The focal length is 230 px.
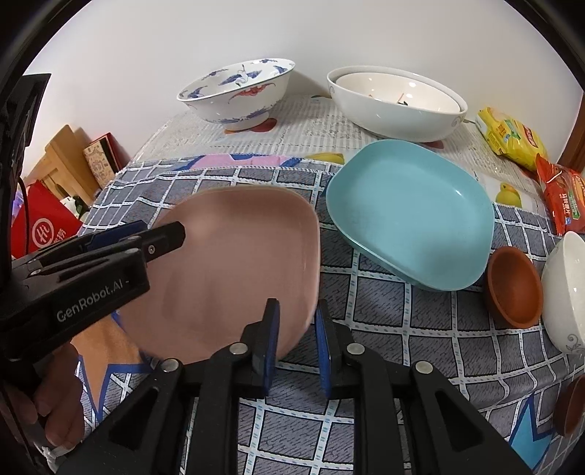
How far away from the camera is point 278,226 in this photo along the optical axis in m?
0.166

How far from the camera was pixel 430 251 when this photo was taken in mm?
164

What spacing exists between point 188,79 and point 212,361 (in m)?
0.513

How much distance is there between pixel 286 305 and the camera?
0.459 ft

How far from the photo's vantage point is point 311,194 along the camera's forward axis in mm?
203

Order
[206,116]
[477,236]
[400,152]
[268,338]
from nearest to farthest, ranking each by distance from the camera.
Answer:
1. [268,338]
2. [477,236]
3. [400,152]
4. [206,116]

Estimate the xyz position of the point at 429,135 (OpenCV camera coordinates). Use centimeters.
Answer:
(15.1, -13.0, 20.1)

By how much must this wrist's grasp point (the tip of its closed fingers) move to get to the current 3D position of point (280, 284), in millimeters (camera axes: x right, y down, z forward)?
(-12, -13, 20)

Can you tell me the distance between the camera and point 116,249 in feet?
0.272

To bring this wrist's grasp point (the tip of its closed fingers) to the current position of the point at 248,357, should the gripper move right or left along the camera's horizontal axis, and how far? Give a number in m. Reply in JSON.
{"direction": "left", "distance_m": 0.019}

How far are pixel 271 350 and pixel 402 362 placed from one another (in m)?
0.096

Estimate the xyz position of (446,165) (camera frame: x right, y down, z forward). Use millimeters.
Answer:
(151, -84, 179)

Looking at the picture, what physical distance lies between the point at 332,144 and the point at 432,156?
0.392 feet

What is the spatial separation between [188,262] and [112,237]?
6.7cm

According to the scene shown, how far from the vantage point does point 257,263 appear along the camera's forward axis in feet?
0.523

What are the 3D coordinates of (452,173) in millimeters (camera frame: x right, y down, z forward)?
(155, -76, 177)

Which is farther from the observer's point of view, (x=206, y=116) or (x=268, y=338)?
(x=206, y=116)

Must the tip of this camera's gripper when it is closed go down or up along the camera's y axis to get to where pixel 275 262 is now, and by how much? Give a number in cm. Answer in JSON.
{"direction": "up", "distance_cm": 2.7}

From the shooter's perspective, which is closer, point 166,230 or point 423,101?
point 166,230

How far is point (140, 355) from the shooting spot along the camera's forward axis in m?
0.137

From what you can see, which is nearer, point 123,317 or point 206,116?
point 123,317

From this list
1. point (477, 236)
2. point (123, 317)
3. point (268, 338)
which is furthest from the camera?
point (477, 236)

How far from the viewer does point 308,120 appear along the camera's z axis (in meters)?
0.289

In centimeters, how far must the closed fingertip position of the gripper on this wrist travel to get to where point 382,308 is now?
6.2

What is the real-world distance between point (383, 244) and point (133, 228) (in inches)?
7.94

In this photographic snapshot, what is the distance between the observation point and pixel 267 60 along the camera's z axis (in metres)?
0.283

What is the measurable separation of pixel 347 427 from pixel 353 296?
93mm
